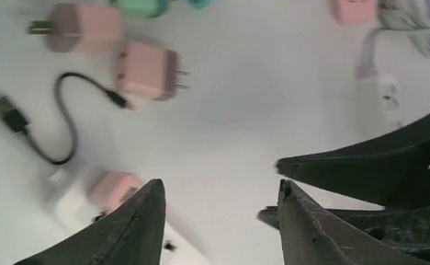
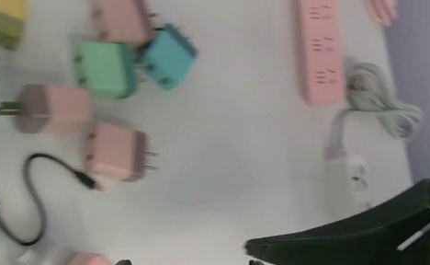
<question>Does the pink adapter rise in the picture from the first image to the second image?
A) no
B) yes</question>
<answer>A) no</answer>
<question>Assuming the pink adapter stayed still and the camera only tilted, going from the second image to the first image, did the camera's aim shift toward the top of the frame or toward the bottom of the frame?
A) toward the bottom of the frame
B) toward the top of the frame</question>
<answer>A) toward the bottom of the frame</answer>
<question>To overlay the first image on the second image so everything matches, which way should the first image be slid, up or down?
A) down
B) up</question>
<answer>A) down</answer>
